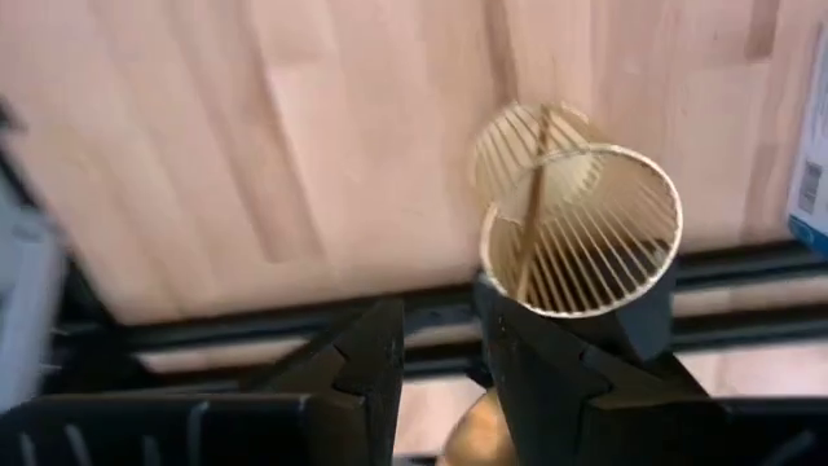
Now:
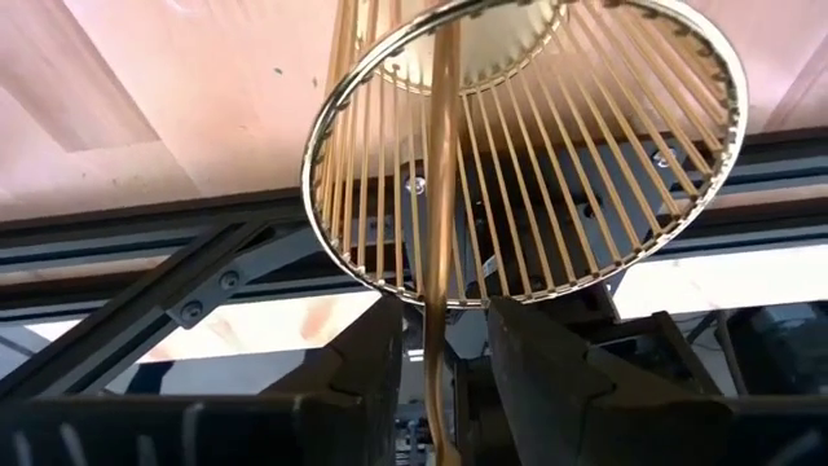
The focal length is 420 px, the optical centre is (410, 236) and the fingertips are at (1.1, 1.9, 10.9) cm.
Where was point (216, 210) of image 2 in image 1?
[342, 305]
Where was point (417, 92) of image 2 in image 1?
[513, 221]
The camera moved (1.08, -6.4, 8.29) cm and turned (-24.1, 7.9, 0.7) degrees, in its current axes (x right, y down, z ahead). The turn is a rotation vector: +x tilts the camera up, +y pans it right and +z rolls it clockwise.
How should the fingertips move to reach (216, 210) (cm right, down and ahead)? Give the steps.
In image 1: (342, 305)
Lens distortion: small
Corrected for the turn = (342, 305) rotated by (24.1, -7.9, -0.7) degrees = (278, 126)
Disparity in y = 126 - 210 = -84 px
Pixels from centre = 126 - 236 = -110 px
Depth = (focal length * move down - pixels from centre * move ahead) / disparity = (420 * (-6.4) - (-110) * 8.29) / (-84) = (-2688 - (-911.9)) / (-84) = -1776.1 / (-84) = 21.1 cm
Right of the camera = (x - centre x) * depth / focal length = (216 - 410) * 21.1 / 420 = -9.7 cm
Down from the camera = (y - centre y) * depth / focal length = (210 - 236) * 21.1 / 420 = -1.3 cm
Offset = (right, down, depth) - fingertips = (-9.7, -1.3, 21.1) - (1.1, 1.9, 10.9) = (-10.8, -3.2, 10.2) cm
Would the fingertips close on that exact spot? no
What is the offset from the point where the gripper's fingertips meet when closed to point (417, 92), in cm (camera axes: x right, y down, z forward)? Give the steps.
In image 1: (513, 221)
Lens distortion: small
Corrected for the turn = (513, 221) rotated by (24.1, -7.9, -0.7) degrees = (459, 31)
Disparity in y = 31 - 92 = -61 px
Pixels from centre = 31 - 236 = -205 px
Depth = (focal length * move down - pixels from centre * move ahead) / disparity = (420 * (-6.4) - (-205) * 8.29) / (-61) = (-2688 - (-1699.45)) / (-61) = -988.55 / (-61) = 16.2 cm
Right of the camera = (x - centre x) * depth / focal length = (417 - 410) * 16.2 / 420 = 0.3 cm
Down from the camera = (y - centre y) * depth / focal length = (92 - 236) * 16.2 / 420 = -5.6 cm
Offset = (right, down, depth) - fingertips = (0.3, -5.6, 16.2) - (1.1, 1.9, 10.9) = (-0.8, -7.5, 5.3) cm
Would the fingertips close on that exact spot? no
